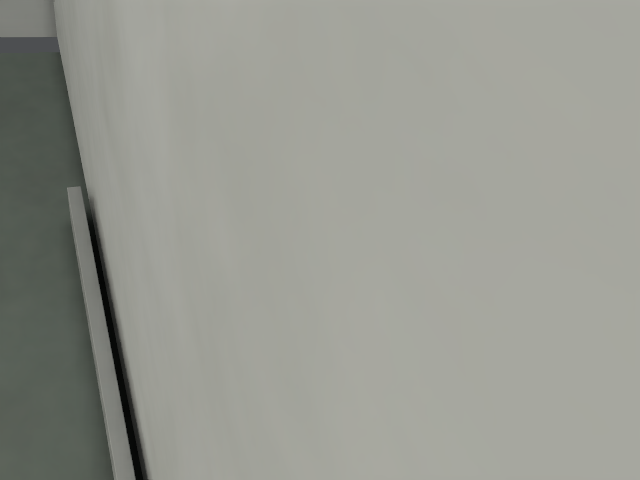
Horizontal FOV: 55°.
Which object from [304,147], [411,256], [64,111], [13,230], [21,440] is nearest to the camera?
[411,256]

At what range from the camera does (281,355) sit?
28.3 centimetres

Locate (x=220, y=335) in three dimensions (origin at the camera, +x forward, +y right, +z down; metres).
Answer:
(0.392, -0.064, 0.061)

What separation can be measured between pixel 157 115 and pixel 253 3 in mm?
261

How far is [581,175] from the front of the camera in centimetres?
11.0

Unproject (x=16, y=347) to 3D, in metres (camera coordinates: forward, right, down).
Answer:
(1.254, -0.621, 0.220)

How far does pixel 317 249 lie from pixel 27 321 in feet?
4.09

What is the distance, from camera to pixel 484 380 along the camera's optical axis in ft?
0.47

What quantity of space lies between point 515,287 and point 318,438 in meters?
0.15

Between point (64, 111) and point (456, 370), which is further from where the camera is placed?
point (64, 111)

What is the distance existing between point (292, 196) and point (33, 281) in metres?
1.29

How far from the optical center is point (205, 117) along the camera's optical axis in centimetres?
35.2

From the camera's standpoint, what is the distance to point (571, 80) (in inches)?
4.30

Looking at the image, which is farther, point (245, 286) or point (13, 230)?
point (13, 230)

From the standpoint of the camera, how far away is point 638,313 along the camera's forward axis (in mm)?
103

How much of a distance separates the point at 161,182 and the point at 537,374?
17.23 inches

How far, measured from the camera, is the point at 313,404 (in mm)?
253

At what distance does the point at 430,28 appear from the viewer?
0.476ft

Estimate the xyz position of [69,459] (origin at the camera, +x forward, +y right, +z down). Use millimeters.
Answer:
(1138, -465, 408)

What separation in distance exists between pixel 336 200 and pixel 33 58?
6.343 ft

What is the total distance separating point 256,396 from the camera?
33.2 cm

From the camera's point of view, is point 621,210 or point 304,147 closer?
point 621,210

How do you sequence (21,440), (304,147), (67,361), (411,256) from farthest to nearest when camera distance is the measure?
(67,361)
(21,440)
(304,147)
(411,256)
